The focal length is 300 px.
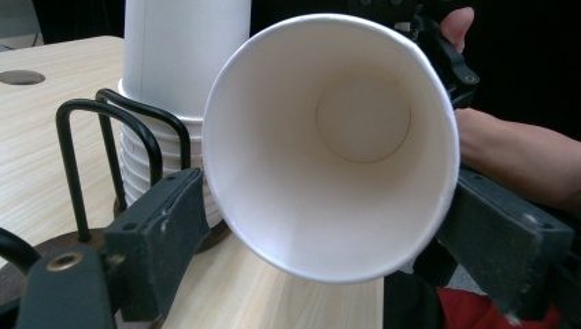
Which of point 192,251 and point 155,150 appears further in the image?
point 155,150

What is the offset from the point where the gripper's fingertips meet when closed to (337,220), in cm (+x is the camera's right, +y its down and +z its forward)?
(1.1, 1.7, 1.7)

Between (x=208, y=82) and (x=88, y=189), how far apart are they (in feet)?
0.609

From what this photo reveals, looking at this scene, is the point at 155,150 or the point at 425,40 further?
the point at 425,40

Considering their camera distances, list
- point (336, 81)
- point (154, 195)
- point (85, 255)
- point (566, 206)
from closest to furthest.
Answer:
point (85, 255) → point (154, 195) → point (336, 81) → point (566, 206)

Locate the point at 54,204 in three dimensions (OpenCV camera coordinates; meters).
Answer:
(-0.205, 0.035, 0.255)

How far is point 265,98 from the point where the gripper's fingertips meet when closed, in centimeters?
4.3

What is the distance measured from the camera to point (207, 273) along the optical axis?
240 millimetres

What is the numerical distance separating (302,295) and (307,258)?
153mm

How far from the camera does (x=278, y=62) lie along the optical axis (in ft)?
0.369

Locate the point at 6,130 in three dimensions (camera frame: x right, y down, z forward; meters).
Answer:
(-0.302, -0.036, 0.313)

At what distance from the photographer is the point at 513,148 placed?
0.308 m

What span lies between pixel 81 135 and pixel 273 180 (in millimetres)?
310

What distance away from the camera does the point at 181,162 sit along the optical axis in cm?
19.5

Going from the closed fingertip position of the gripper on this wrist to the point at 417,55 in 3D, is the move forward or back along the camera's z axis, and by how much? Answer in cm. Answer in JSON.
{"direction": "back", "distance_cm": 3.2}

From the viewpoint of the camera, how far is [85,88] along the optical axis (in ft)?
1.391

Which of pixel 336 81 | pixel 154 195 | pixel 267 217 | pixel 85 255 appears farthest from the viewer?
pixel 336 81

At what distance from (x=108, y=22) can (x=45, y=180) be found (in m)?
1.154

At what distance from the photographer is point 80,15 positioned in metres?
1.159

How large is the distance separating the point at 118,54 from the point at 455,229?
640mm

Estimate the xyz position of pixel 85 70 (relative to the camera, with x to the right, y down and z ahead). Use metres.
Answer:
(-0.327, -0.150, 0.470)

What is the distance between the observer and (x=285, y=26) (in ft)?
0.301

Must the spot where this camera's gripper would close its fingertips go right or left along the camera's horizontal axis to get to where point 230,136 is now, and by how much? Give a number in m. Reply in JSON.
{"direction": "left", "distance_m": 0.034}

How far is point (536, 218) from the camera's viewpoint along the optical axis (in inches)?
2.54

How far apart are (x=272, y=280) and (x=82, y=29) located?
140.4cm

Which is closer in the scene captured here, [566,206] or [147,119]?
[147,119]

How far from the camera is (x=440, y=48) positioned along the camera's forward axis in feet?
0.618
